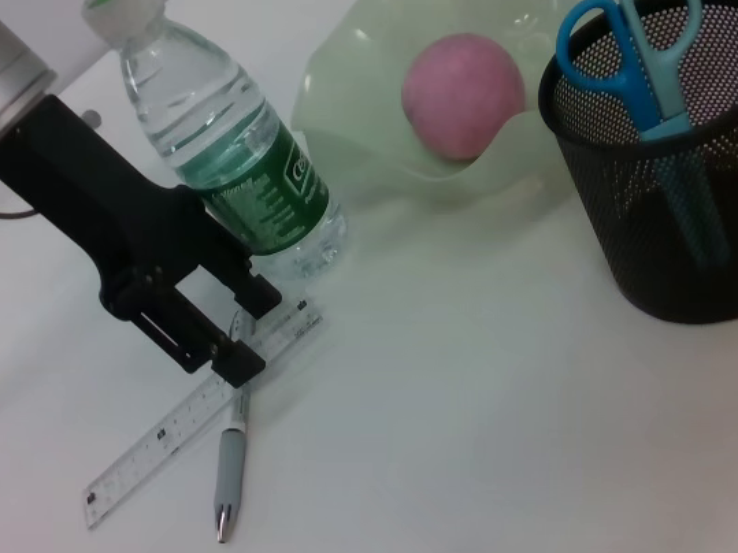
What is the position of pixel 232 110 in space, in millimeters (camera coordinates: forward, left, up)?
(398, 65, 80)

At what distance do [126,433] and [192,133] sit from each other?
6.75 inches

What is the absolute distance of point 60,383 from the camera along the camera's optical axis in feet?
1.685

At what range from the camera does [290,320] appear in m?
0.450

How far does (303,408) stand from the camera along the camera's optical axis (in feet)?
1.331

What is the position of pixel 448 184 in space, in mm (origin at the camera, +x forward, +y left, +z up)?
(399, -38, 45)

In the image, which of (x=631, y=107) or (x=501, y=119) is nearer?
(x=631, y=107)

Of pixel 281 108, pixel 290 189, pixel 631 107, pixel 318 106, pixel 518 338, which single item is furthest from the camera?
pixel 281 108

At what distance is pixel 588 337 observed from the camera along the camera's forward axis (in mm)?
355

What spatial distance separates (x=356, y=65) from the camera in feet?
1.666

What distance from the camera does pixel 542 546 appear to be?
1.006 feet

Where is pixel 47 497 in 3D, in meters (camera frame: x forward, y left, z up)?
(0.453, 0.174, -0.120)

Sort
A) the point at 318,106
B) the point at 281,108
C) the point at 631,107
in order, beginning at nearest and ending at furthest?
the point at 631,107
the point at 318,106
the point at 281,108

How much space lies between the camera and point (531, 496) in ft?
1.054

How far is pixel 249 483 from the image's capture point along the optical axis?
391mm

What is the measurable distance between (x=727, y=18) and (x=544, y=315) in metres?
0.141

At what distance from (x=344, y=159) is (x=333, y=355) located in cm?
10.9

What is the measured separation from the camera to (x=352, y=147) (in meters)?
0.460

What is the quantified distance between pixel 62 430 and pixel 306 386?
0.542ft

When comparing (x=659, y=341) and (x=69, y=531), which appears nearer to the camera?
(x=659, y=341)

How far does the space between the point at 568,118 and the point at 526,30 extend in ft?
0.686

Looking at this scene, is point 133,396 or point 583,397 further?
point 133,396

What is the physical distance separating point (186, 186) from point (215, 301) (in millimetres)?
99
